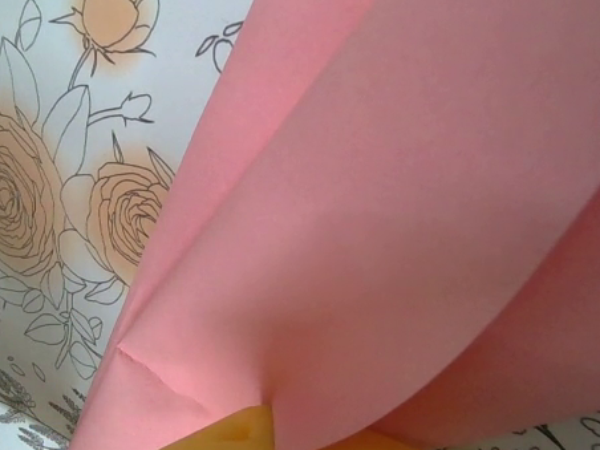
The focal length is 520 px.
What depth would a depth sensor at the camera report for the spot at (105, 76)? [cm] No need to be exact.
9 cm
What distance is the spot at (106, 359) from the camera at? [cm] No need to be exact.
11 cm
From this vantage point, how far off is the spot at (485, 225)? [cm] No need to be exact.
6 cm
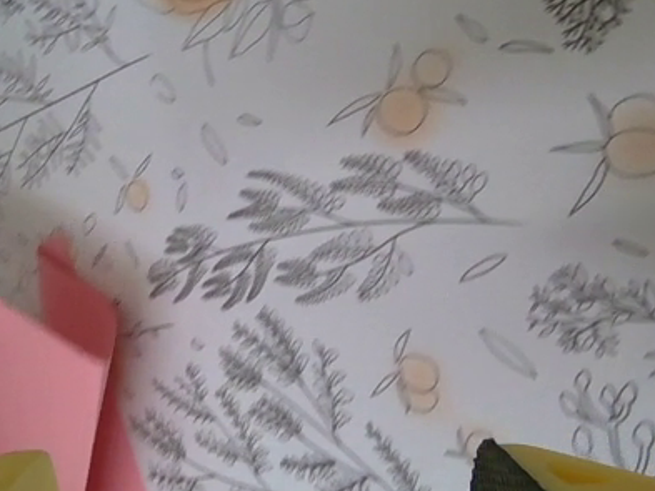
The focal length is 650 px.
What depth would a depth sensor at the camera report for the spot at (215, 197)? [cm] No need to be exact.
18 cm
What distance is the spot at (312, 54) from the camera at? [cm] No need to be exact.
16 cm
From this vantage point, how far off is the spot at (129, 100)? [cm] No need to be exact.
19 cm
